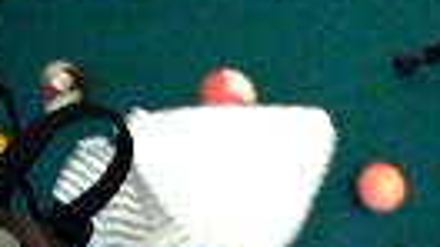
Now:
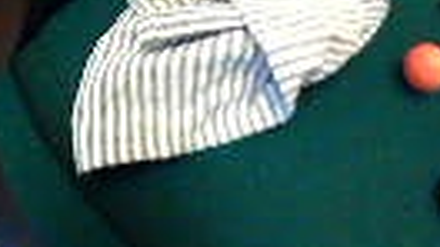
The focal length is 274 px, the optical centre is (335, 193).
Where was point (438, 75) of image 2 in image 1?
[392, 196]
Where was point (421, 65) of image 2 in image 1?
[375, 190]
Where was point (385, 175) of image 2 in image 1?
out of view
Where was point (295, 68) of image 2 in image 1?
out of view
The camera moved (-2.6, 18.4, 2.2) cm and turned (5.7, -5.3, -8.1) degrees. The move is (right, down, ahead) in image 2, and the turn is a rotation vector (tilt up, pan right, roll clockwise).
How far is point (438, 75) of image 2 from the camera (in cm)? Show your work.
Match in image 1: (392, 196)
Lens distortion: too large to triangulate
Depth by eye ≈ 27.2 cm
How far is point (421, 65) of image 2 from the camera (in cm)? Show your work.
Match in image 1: (375, 190)
Lens distortion: too large to triangulate
Depth by eye ≈ 26.9 cm
